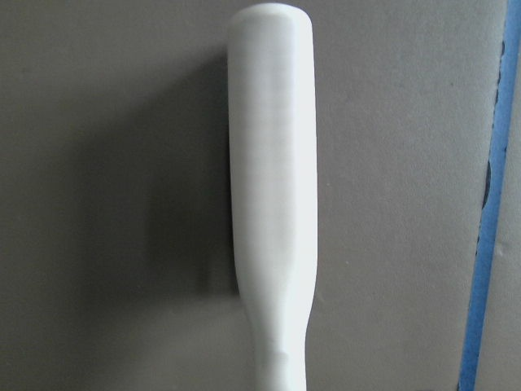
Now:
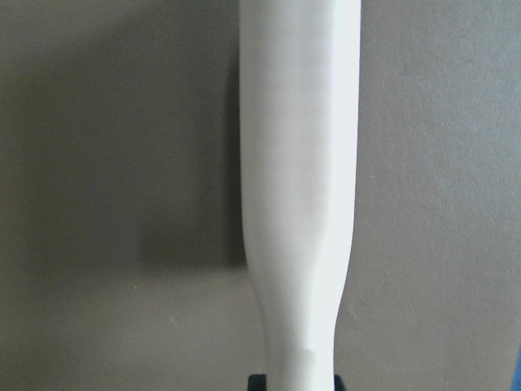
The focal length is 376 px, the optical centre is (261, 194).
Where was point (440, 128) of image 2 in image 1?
[381, 141]
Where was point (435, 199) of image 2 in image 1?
[382, 199]
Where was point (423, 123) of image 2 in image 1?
[367, 138]
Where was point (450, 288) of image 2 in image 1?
[402, 273]
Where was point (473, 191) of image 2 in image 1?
[413, 191]
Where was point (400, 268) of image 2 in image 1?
[358, 258]
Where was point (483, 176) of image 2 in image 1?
[421, 178]
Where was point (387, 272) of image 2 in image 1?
[347, 262]
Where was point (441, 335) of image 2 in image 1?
[398, 313]
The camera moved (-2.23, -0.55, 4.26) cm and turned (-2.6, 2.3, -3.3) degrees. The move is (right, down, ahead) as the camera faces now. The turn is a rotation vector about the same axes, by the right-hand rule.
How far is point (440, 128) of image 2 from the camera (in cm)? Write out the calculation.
In image 1: (381, 141)
Lens distortion: small
Without the rotation = (381, 141) rotated by (2.6, -2.3, 3.3) degrees = (369, 131)
Parallax in x = 369 - 440 = -71 px
Pixels from centre = 369 - 261 = 108 px
Depth = (focal length * move right - pixels from centre * move ahead) / parallax = (376 * (-2.23) - 108 * 4.26) / (-71) = (-838.48 - 460.08) / (-71) = -1298.56 / (-71) = 18.3 cm
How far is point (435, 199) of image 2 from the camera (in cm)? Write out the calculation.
In image 1: (382, 199)
Lens distortion: small
Without the rotation = (382, 199) rotated by (2.6, -2.3, 3.3) degrees = (366, 188)
Parallax in x = 366 - 435 = -69 px
Pixels from centre = 366 - 261 = 105 px
Depth = (focal length * move right - pixels from centre * move ahead) / parallax = (376 * (-2.23) - 105 * 4.26) / (-69) = (-838.48 - 447.3) / (-69) = -1285.78 / (-69) = 18.6 cm
